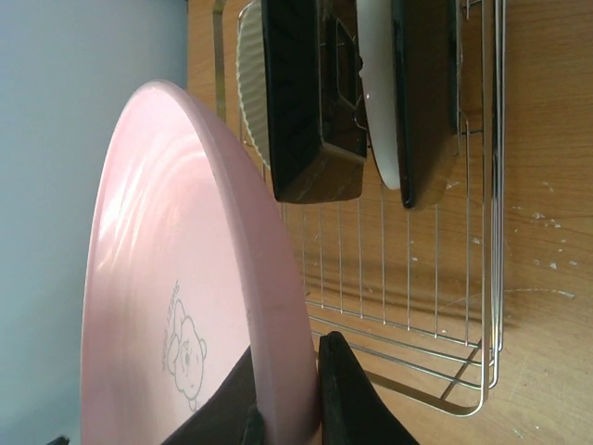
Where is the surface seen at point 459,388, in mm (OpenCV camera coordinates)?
(167, 172, 367)

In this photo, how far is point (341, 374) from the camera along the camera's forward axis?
69 mm

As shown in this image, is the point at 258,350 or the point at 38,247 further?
the point at 38,247

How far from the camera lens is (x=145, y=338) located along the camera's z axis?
19.2cm

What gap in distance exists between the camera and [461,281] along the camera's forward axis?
1.175 ft

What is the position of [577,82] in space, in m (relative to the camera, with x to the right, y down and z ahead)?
(0.220, -0.108, 0.280)

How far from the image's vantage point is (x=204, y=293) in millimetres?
139

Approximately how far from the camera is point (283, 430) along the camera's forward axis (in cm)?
6.4

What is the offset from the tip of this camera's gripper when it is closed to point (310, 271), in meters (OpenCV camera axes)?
(0.019, 0.038, 0.411)

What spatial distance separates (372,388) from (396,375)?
15.83 inches

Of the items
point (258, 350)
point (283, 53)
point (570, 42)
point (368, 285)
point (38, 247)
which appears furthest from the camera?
point (38, 247)

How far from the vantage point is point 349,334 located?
466mm

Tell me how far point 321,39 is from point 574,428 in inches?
14.54

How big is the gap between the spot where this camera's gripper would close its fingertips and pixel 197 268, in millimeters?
65

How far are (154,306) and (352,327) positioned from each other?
32.7cm

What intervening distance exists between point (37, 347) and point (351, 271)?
61.5cm

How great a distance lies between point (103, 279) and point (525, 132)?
0.344 meters

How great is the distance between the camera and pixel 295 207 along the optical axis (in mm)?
517

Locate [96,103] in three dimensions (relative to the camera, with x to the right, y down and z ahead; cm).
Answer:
(-37.5, -22.1, 67.5)

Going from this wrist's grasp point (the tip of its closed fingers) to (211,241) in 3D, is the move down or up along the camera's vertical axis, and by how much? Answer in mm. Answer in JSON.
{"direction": "up", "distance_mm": 25}

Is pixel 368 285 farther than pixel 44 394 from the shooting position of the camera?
No

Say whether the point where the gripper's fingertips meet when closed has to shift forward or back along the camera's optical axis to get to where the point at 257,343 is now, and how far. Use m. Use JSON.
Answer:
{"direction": "back", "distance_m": 0.030}

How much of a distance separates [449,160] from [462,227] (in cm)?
20.0

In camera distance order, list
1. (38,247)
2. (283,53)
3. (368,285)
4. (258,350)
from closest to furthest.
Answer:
(258,350)
(283,53)
(368,285)
(38,247)

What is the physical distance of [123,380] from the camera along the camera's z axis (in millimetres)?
197

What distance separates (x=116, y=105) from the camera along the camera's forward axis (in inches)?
27.48

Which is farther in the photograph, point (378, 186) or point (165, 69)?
point (165, 69)
